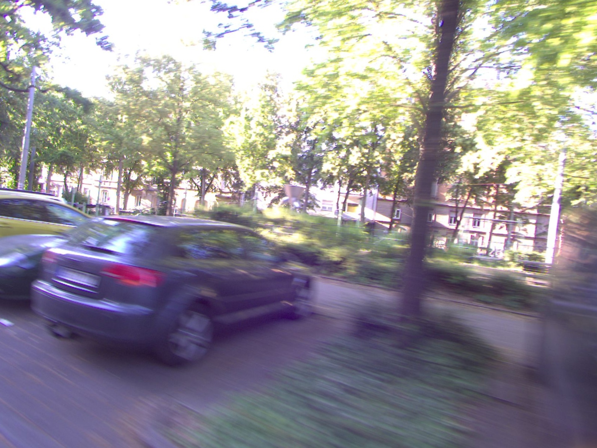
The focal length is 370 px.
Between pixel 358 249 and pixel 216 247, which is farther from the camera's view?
pixel 358 249

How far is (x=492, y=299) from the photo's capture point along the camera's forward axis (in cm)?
859

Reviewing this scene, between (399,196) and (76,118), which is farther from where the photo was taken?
(399,196)

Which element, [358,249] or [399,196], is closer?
[358,249]

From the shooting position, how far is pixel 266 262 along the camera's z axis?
4.86m

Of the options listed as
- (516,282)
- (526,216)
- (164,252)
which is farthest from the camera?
(526,216)

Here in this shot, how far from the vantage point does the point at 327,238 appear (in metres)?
11.5

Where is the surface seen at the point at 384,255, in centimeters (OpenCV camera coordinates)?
(245, 88, 1066)

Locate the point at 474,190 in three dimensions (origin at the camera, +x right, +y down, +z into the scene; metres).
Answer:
(17.51, -3.15, 37.56)

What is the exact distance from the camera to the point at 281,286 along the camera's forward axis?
5.14 meters

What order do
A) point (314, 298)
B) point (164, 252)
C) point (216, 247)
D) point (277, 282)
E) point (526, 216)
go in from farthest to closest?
1. point (526, 216)
2. point (314, 298)
3. point (277, 282)
4. point (216, 247)
5. point (164, 252)

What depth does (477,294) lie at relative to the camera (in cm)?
886

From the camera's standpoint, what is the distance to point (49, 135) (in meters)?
33.2

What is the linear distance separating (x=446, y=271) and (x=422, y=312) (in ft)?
18.0

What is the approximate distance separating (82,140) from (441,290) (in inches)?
1482

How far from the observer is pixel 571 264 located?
292cm

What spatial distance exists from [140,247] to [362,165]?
110 ft

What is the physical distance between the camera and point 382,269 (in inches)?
391

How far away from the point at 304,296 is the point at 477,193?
124 feet

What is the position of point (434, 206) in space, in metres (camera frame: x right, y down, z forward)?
(1.54, -0.19, 4.24)

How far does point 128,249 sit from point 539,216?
2140 inches

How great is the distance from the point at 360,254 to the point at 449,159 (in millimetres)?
7904

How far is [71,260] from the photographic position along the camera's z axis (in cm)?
328
